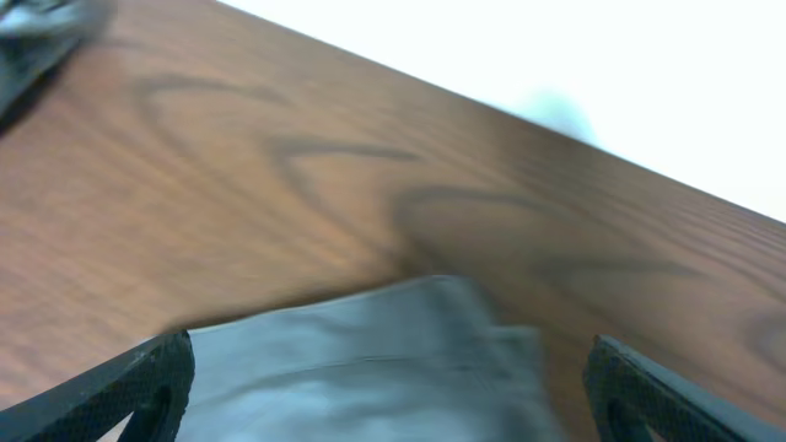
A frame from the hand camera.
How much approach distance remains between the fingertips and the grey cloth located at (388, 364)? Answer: About 71 mm.
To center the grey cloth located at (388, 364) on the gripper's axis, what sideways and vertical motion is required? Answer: Left by 1 mm, then down by 70 mm.
